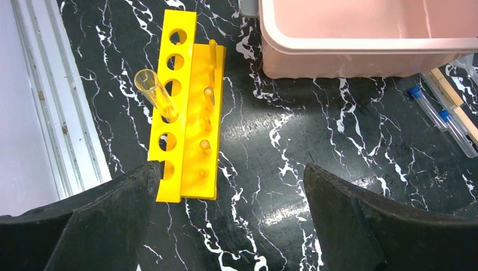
Question: Tell me the gap between the fingertips and the pink tub at (414, 46). (in centimetres)
Answer: approximately 23.7 cm

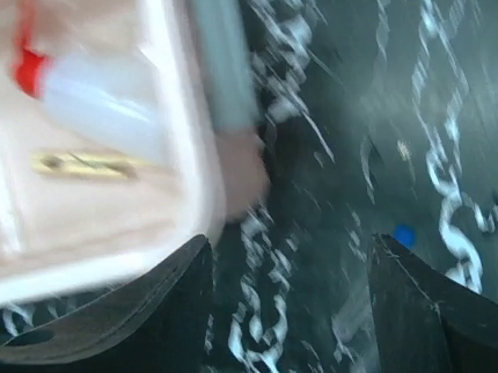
Question: Tell me the gap between the fingertips and the bottle at (93, 88). (in centimetres)
Answer: approximately 22.2 cm

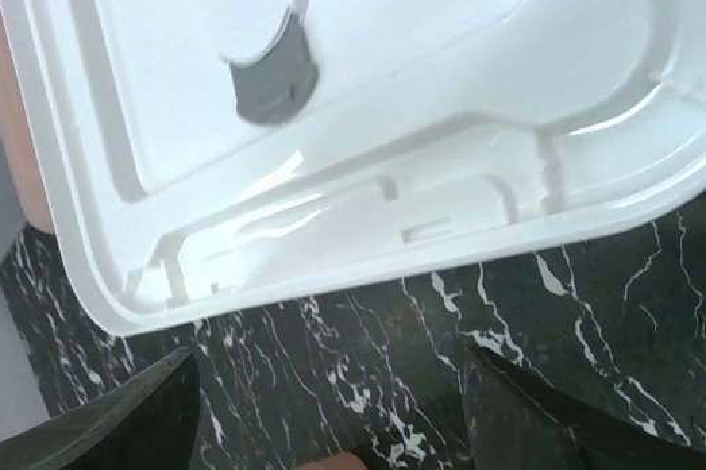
Question: Tell me the gap between the fingertips and the white lid at (551, 85). (in centimetres)
Answer: approximately 8.2 cm

